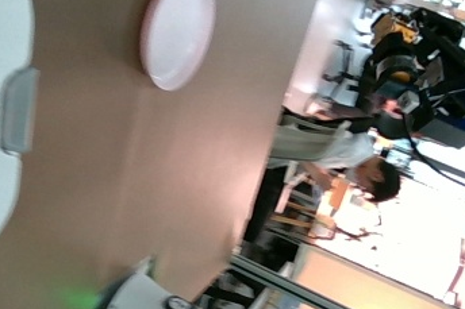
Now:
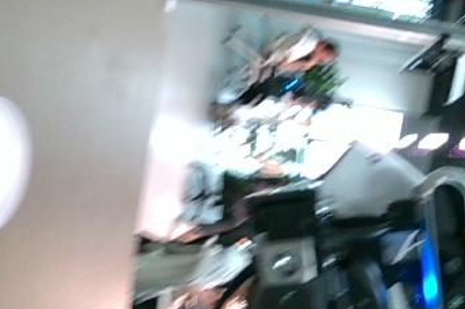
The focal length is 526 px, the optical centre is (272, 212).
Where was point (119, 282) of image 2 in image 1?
[262, 146]
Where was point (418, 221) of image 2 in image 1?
moved
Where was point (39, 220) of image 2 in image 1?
[211, 82]
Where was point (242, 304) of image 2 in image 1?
moved
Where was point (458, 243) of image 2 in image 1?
moved
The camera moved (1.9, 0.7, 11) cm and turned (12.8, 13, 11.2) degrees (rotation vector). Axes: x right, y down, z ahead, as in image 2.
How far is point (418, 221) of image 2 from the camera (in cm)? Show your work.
In image 1: it moved, so can't triangulate
Depth ~ 27.3 cm
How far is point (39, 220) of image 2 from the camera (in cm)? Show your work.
In image 1: (211, 82)
Lens distortion: small
Without the rotation = (211, 82) rotated by (-12.8, -13, -11.2) degrees = (75, 224)
Shift in x = 75 - 39 = 36 px
Pixels from centre = 75 - 272 = -197 px
Depth = (focal length * move right - pixels from centre * move ahead) / shift = (526 * 1.9 - (-197) * 11) / 36 = (999.4 - (-2167)) / 36 = 3166.4 / 36 = 88.0 cm
